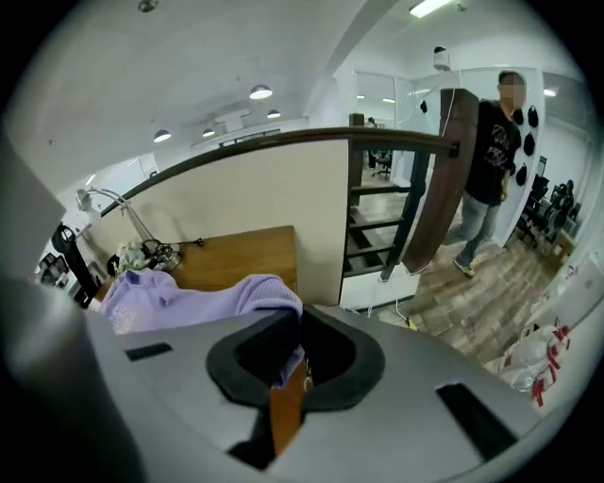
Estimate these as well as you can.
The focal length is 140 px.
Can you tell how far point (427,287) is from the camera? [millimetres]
868 millimetres.

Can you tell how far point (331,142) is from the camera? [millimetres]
338 millimetres.

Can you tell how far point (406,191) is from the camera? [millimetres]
515 millimetres.

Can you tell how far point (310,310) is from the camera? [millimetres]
95 millimetres.

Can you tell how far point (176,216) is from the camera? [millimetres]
417 millimetres.

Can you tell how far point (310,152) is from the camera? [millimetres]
351 millimetres.

